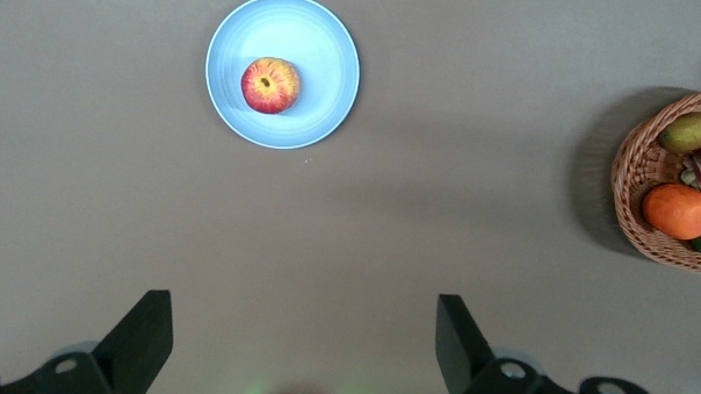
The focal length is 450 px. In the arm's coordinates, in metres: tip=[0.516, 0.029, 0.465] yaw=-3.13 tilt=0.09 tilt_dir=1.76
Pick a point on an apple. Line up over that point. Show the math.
Apple: at (272, 84)
Where the gripper would land: (320, 138)
Offset right in the image ≈ -0.056 m
Offset up in the image ≈ 0.074 m
Image right, in the arm's axes = (cos(yaw), sin(yaw)) = (cos(-3.13), sin(-3.13)) = (-1.000, -0.012)
Image up, in the arm's axes = (-sin(yaw), cos(yaw)) = (0.012, -1.000)
Move = offset right * image right + offset up * image up = -0.056 * (-1.000, -0.012) + 0.074 * (0.012, -1.000) = (0.057, -0.073) m
Target = tip + move = (0.516, 0.029) + (0.057, -0.073) = (0.573, -0.044) m
Length of the move = sqrt(0.057^2 + (-0.073)^2) = 0.093 m
Lined up already (within 0.02 m)? 0.093 >= 0.02, so no
